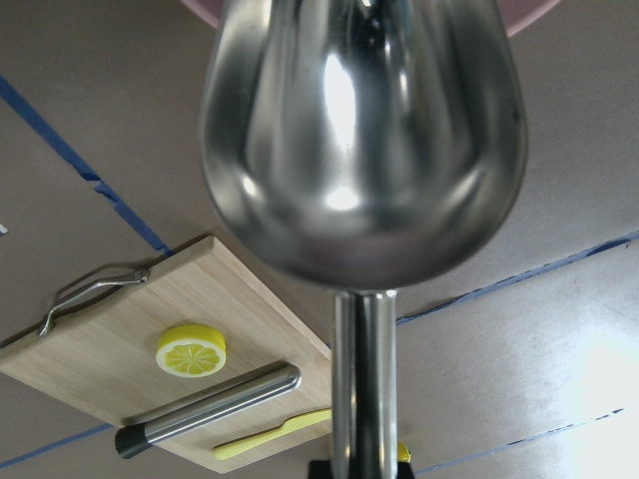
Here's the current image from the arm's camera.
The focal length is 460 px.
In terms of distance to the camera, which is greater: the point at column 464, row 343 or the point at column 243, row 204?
The point at column 464, row 343
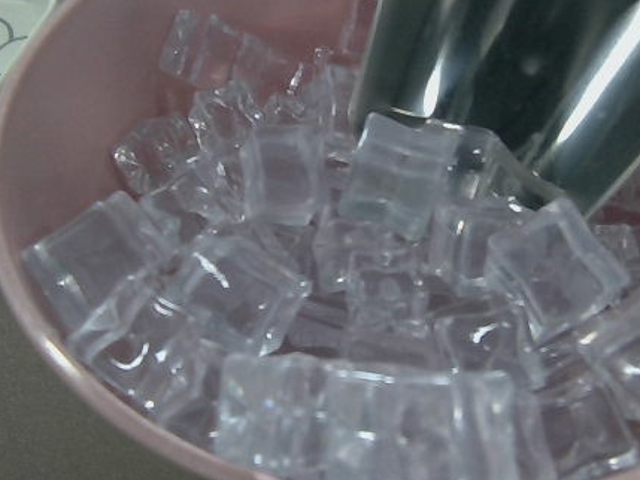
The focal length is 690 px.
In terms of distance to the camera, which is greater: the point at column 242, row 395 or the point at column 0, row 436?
The point at column 0, row 436
